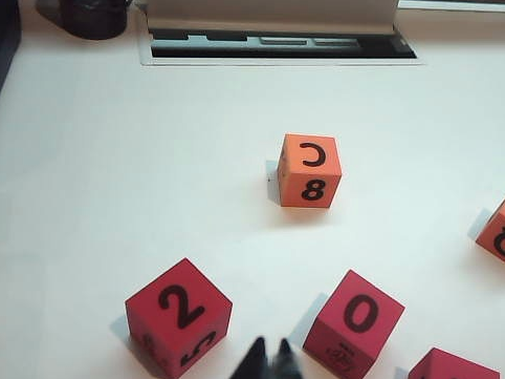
The horizontal direction the red block at 178,314 must move in the image to reach the orange block at 309,167 is right.
The vertical direction in the picture that takes the orange block at 309,167 to the red block at 178,314 is down.
